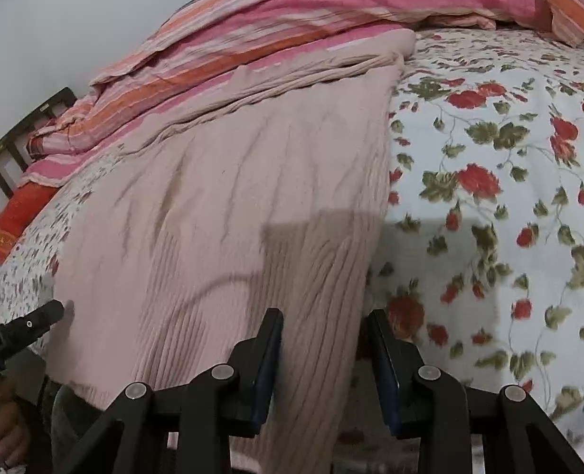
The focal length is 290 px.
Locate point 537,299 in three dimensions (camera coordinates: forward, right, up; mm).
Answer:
(85, 98, -25)

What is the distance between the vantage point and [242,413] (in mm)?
68

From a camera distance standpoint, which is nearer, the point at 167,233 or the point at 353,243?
the point at 353,243

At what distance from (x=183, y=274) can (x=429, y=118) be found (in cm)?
16.1

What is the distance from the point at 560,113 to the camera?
0.329ft

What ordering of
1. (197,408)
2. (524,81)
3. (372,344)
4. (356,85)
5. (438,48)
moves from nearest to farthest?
(197,408), (372,344), (524,81), (356,85), (438,48)

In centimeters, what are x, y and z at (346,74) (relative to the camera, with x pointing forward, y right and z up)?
(21.6, 4.3, 13.8)

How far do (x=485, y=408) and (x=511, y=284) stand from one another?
0.057 metres

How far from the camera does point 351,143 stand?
14.9 cm

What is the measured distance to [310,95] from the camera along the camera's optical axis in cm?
21.2

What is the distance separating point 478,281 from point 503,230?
2.5 cm

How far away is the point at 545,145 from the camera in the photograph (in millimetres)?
100

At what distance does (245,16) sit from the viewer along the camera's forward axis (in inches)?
17.35

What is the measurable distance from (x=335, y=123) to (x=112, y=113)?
752mm

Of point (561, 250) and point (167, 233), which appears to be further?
point (167, 233)

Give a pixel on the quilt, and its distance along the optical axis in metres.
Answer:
[343, 5], 0.384 metres

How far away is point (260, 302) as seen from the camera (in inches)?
4.95

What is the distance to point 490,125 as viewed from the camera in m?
0.119
